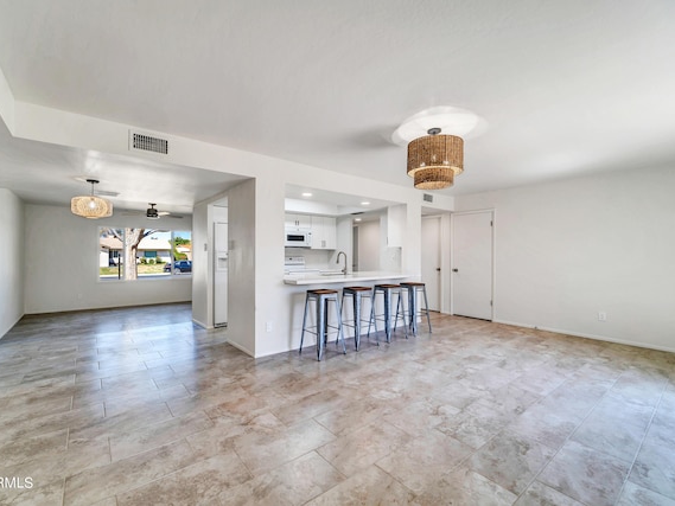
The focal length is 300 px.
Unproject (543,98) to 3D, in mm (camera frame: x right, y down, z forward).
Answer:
(1647, -1233, 2498)

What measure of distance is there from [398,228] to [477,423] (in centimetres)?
377

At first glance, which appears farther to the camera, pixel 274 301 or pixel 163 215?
pixel 163 215

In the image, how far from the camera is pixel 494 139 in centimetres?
332

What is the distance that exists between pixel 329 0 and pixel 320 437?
8.67 feet

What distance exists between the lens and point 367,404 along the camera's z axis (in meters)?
2.64

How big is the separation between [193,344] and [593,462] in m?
4.35

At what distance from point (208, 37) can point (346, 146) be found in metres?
1.95

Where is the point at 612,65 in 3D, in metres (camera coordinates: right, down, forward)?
(1.81, -1.24, 2.08)

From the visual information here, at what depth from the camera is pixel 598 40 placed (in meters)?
1.83

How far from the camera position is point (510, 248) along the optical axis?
578 centimetres

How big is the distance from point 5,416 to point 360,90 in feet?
12.4

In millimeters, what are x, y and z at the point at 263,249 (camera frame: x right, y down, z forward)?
(-933, -42, 3804)

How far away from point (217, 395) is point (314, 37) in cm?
292

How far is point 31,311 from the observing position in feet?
20.4

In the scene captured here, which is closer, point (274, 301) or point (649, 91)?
point (649, 91)

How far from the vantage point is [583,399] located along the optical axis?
2.83 meters

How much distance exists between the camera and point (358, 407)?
259 centimetres

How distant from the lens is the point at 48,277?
20.9ft

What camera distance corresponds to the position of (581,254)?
16.4 ft

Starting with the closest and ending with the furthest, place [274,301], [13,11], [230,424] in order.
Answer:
[13,11]
[230,424]
[274,301]

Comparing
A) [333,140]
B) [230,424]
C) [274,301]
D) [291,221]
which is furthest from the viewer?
[291,221]
